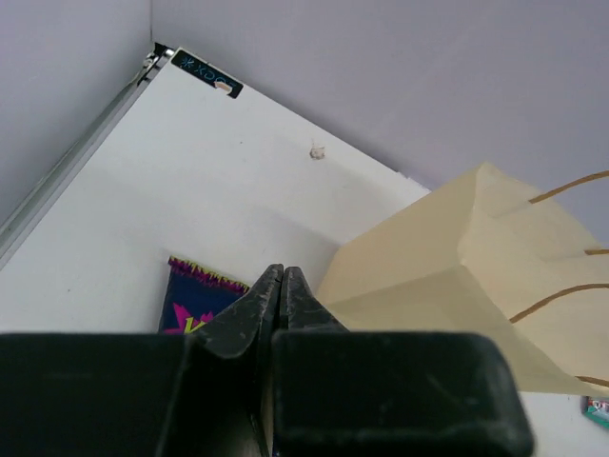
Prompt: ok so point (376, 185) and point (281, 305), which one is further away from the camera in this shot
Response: point (376, 185)

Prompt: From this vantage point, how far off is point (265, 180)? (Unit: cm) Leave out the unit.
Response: 55.6

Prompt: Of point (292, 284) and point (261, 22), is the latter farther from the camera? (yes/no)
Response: Yes

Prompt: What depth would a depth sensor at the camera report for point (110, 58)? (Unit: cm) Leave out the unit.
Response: 49.3

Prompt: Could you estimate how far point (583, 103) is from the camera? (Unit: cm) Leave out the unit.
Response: 45.5

